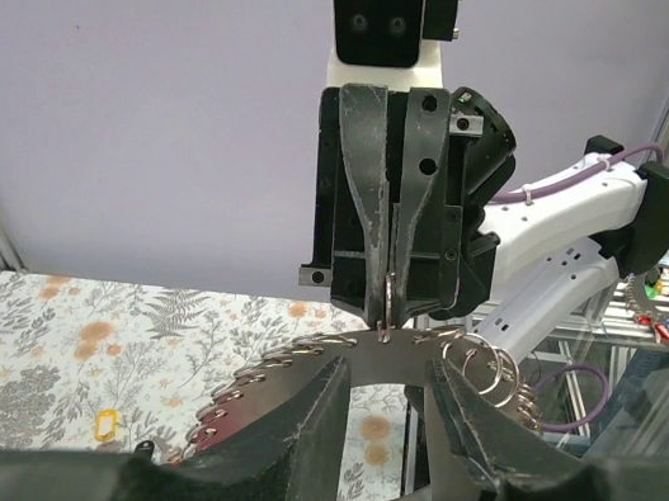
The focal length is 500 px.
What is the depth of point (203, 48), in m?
0.634
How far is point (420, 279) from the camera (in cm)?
23.1
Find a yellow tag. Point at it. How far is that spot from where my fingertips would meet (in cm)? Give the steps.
Where the fingertips would meet: pixel (384, 369), depth: about 14.9 cm
Yellow tag: pixel (107, 417), depth: about 62.3 cm
Forward = object depth - fingertip depth = 62.3 - 14.9 = 47.4 cm
Right of the fingertips: about -36.5 cm
Down from the fingertips: about 12.3 cm
Straight-line distance = sqrt(forward^2 + right^2 + down^2) = sqrt(47.4^2 + (-36.5)^2 + 12.3^2) = 61.1 cm
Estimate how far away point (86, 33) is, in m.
0.633
